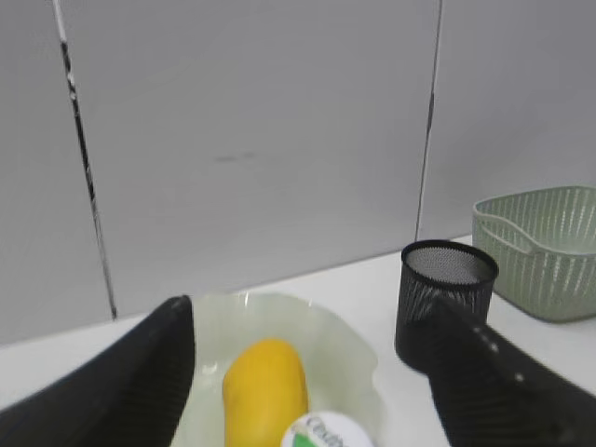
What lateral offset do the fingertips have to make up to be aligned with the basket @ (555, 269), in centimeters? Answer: 24.3 right
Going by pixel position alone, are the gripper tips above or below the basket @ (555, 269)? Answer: below
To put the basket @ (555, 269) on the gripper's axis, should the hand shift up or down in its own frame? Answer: down
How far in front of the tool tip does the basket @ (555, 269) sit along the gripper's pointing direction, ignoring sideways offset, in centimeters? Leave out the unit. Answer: 29.6
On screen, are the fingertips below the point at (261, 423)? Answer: no
